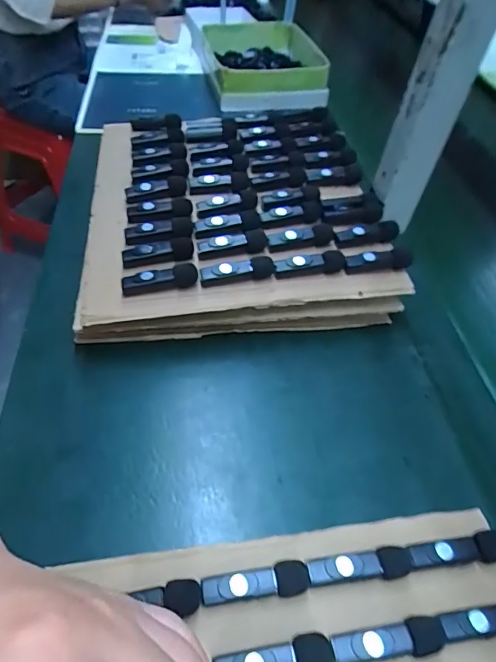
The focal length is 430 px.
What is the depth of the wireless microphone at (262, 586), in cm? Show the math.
Edges: (201, 589), (309, 576)
Physical span across the line of sight ~ 6.6 cm
Span in pixels = sqrt((309 - 201)**2 + (589 - 576)**2) = 109 px
Depth = focal length * physical span / span in pixels = 430 * 6.6 / 109 = 26.0 cm
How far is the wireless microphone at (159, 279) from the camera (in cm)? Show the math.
Edges: (121, 288), (197, 273)
Physical span across the line of sight ~ 6.6 cm
Span in pixels = sqrt((197 - 121)**2 + (288 - 273)**2) = 77 px
Depth = focal length * physical span / span in pixels = 430 * 6.6 / 77 = 36.9 cm
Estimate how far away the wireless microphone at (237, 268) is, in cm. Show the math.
Edges: (200, 273), (274, 267)
Physical span across the line of sight ~ 6.5 cm
Span in pixels = sqrt((274 - 200)**2 + (273 - 267)**2) = 74 px
Depth = focal length * physical span / span in pixels = 430 * 6.5 / 74 = 37.8 cm
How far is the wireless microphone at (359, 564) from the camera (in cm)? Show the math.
Edges: (309, 576), (410, 559)
Physical span across the line of sight ~ 6.5 cm
Span in pixels = sqrt((410 - 309)**2 + (576 - 559)**2) = 102 px
Depth = focal length * physical span / span in pixels = 430 * 6.5 / 102 = 27.4 cm
